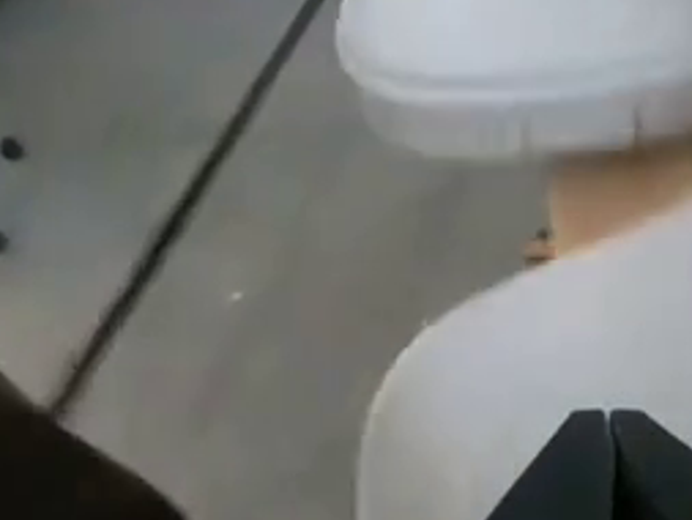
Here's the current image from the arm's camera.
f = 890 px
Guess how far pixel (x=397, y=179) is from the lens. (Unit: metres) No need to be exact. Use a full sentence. Pixel (x=397, y=179) sits 1.85 metres from the camera.
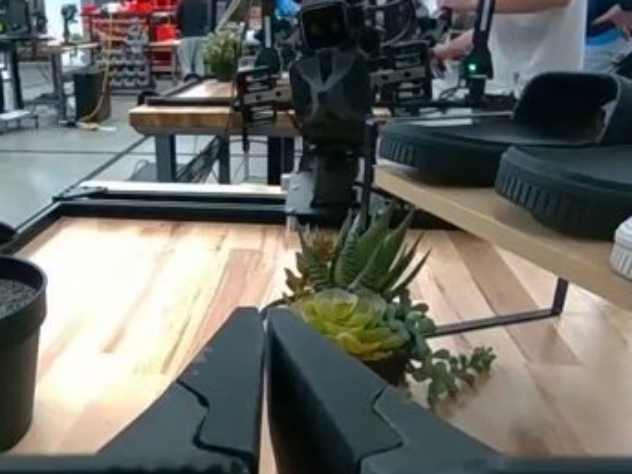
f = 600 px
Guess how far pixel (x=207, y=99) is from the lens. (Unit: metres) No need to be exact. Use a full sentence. Pixel (x=207, y=99) sits 1.99 metres from the camera.
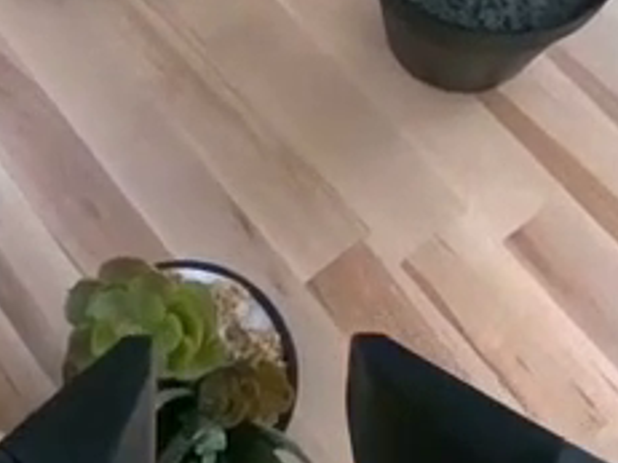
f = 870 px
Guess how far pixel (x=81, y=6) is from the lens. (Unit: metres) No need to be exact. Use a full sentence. Pixel (x=81, y=6) sits 0.51 metres from the camera.
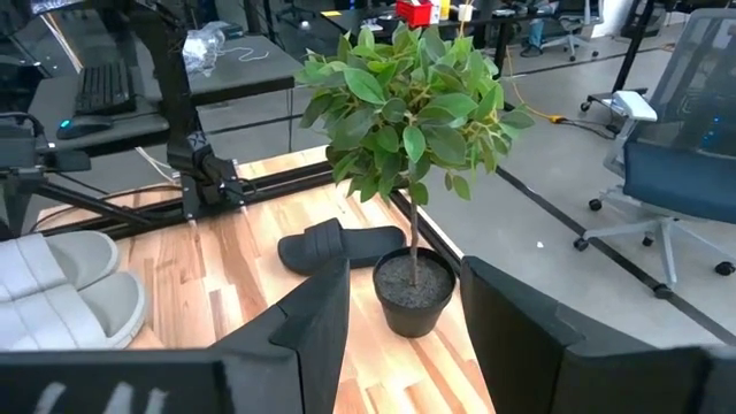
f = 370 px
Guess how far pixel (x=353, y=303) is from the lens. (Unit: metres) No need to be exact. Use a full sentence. Pixel (x=353, y=303) sits 0.65 metres from the camera.
